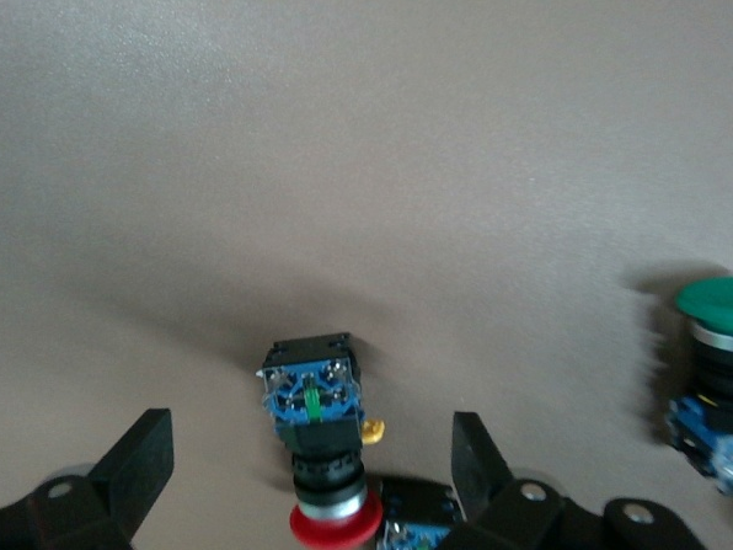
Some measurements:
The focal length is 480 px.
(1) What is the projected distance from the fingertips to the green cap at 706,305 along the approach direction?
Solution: Projected onto the approach axis, the distance from the fingertips to the green cap at 706,305 comes to 1.5 cm.
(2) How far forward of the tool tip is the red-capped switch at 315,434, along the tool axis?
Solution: Looking down the gripper's axis, the fingertips are behind the red-capped switch at 315,434 by 1.6 cm.
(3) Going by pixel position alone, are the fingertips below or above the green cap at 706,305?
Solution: The fingertips appear below the green cap at 706,305 in the picture.
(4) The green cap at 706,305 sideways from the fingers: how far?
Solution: Lining my fingers up with the green cap at 706,305 takes a sideways move of 14.5 cm right.
